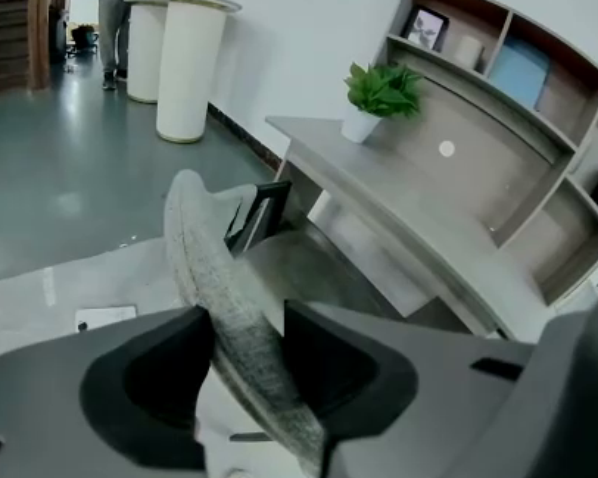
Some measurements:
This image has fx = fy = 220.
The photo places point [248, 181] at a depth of 97 cm.
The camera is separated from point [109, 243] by 51 cm.
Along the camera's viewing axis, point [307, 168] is 52 cm out.
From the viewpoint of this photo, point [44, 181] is 47 cm away.
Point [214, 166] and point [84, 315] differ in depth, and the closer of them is point [84, 315].
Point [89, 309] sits 54 cm from the camera.
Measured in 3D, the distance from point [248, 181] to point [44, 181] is 87 cm.
